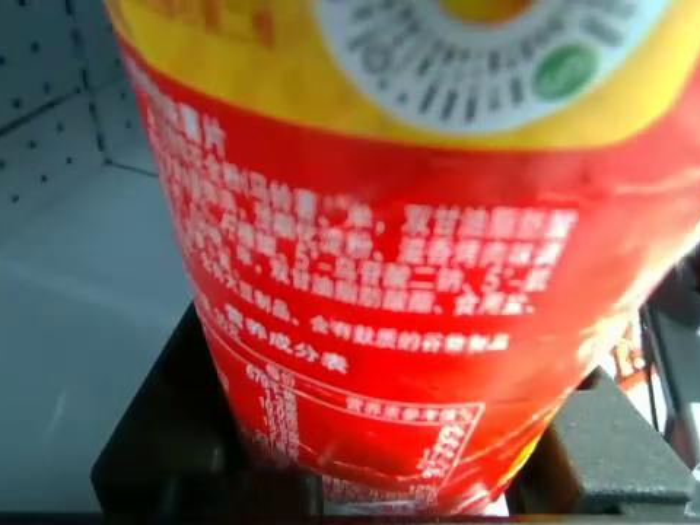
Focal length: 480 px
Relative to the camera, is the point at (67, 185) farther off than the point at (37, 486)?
yes

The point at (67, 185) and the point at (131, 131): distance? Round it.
8 centimetres

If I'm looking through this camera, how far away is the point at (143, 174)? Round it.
35 centimetres

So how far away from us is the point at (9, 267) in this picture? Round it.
26 centimetres

